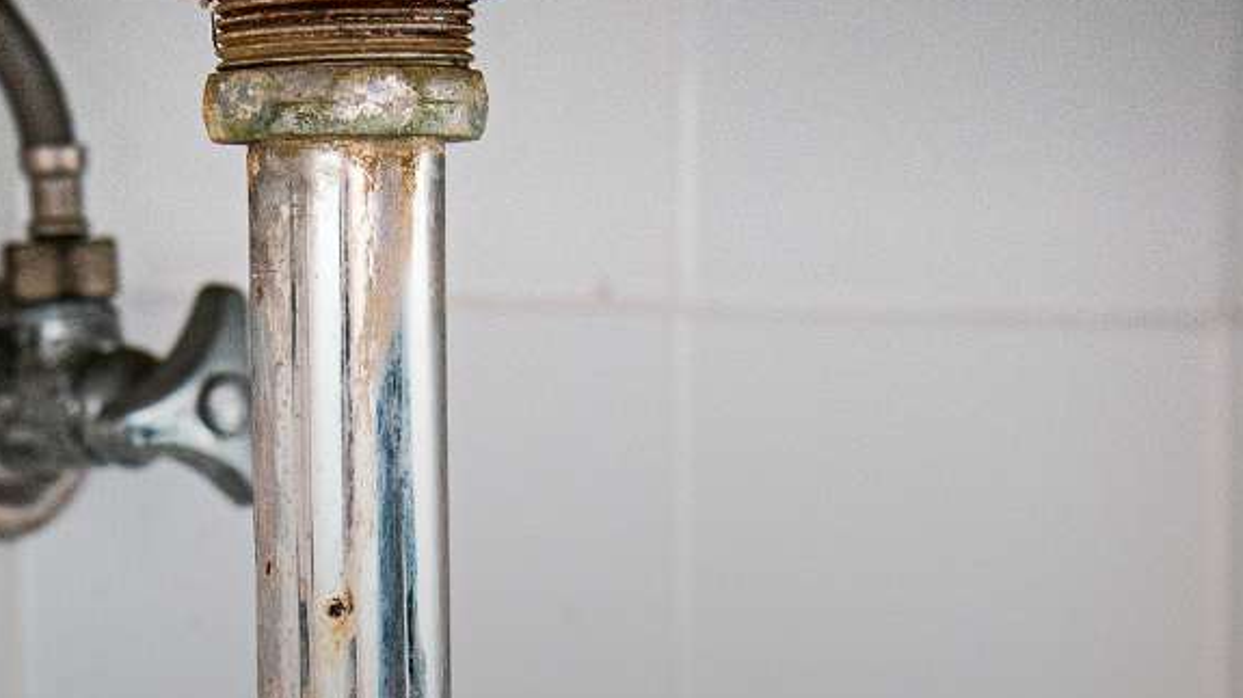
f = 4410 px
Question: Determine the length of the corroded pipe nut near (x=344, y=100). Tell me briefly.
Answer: The longest measurement of the corroded pipe nut near (x=344, y=100) is around 4.8 cm.

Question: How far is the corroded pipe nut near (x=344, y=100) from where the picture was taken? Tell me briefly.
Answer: The distance from the camera to the corroded pipe nut near (x=344, y=100) is 75.4 cm.

